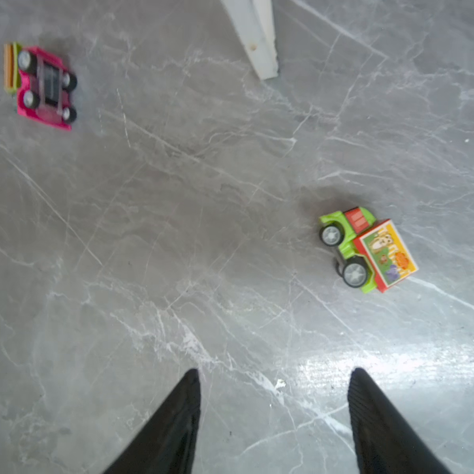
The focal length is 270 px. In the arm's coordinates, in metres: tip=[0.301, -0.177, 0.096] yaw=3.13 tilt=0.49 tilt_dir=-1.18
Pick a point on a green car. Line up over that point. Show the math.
Green car: at (347, 224)
Going straight down, the gripper lands at: (299, 311)
Offset right in the image ≈ 0.028 m
Offset up in the image ≈ 0.053 m
Image right, in the arm's axes = (cos(yaw), sin(yaw)) = (cos(3.13), sin(3.13)) = (-1.000, 0.012)
Image up, in the arm's axes = (-sin(yaw), cos(yaw)) = (-0.012, -1.000)
Move = offset right * image right + offset up * image up = 0.028 * (-1.000, 0.012) + 0.053 * (-0.012, -1.000) = (-0.029, -0.053) m
Goal = tip + move = (0.301, -0.177) + (-0.029, -0.053) = (0.272, -0.230) m
Length of the move = sqrt((-0.029)^2 + (-0.053)^2) = 0.060 m
Lined up already (within 0.02 m)? 0.060 >= 0.02, so no
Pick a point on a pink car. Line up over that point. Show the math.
Pink car: at (49, 83)
Going straight down, the gripper lands at: (299, 311)
Offset right in the image ≈ -0.173 m
Offset up in the image ≈ 0.146 m
Image right, in the arm's axes = (cos(yaw), sin(yaw)) = (cos(3.13), sin(3.13)) = (-1.000, 0.012)
Image up, in the arm's axes = (-sin(yaw), cos(yaw)) = (-0.012, -1.000)
Move = offset right * image right + offset up * image up = -0.173 * (-1.000, 0.012) + 0.146 * (-0.012, -1.000) = (0.171, -0.148) m
Goal = tip + move = (0.301, -0.177) + (0.171, -0.148) = (0.472, -0.325) m
Length of the move = sqrt(0.171^2 + (-0.148)^2) = 0.226 m
Lined up already (within 0.02 m)? 0.226 >= 0.02, so no
